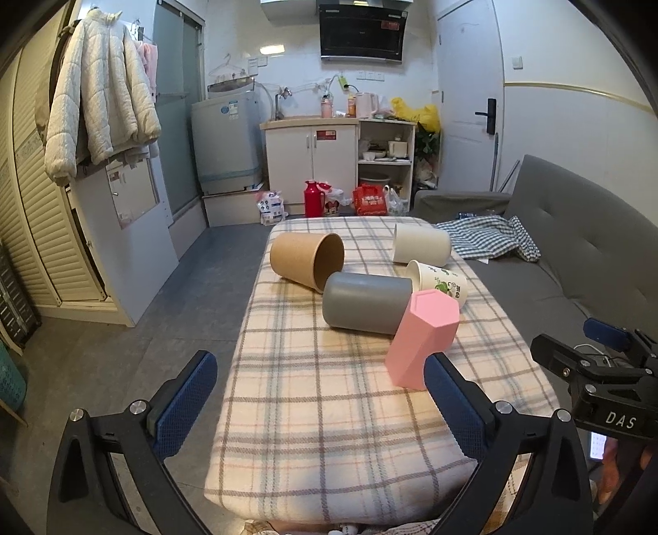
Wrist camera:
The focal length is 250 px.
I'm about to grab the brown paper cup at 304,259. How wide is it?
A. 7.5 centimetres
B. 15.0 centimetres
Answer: A
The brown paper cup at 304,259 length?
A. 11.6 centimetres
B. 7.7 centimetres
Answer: A
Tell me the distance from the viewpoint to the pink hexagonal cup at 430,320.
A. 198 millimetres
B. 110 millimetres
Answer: A
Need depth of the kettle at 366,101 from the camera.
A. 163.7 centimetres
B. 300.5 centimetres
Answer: A
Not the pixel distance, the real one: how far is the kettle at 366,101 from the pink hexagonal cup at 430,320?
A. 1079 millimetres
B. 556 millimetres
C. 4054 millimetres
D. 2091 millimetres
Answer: D
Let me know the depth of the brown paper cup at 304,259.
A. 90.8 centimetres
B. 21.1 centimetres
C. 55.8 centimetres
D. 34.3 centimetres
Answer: D
